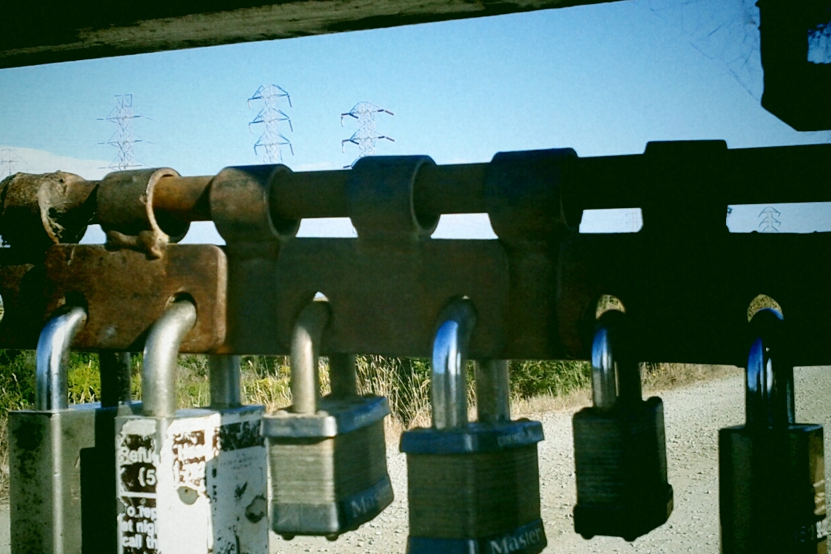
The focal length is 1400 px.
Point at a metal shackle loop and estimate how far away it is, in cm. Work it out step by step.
Location: (451, 365)
Edges: (443, 430), (458, 299)
Size in the image = √((458 − 443)² + (430 − 299)²) = 132 px
True size ≈ 3.9 cm
Depth = focal length × true size / size in the image = 1400 × 3.9 / 132 = 41.4 cm
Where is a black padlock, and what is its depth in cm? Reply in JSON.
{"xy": [471, 466], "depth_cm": 39.9}
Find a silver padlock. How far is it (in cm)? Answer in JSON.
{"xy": [186, 475], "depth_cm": 42.7}
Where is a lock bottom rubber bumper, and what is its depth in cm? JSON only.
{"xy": [475, 551], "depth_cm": 39.5}
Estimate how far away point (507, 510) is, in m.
0.405
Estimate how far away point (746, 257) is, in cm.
38.5
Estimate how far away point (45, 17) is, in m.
0.465
